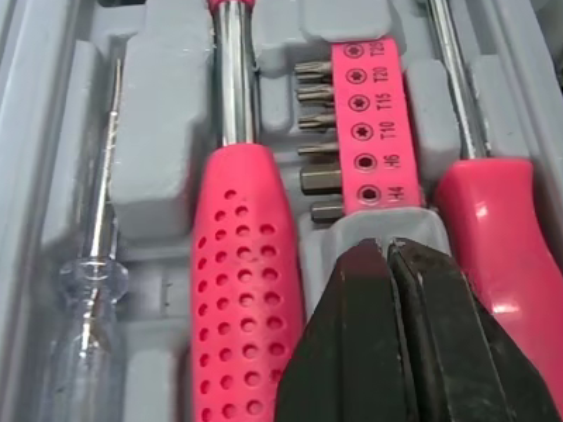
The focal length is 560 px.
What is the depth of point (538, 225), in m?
0.108
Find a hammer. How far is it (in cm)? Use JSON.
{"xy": [239, 287], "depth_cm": 9.8}
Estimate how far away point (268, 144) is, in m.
0.124
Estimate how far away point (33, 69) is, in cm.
11.8
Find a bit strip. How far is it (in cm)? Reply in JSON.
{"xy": [358, 123], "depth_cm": 11.7}
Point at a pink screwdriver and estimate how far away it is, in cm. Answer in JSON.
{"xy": [505, 245], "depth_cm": 10.3}
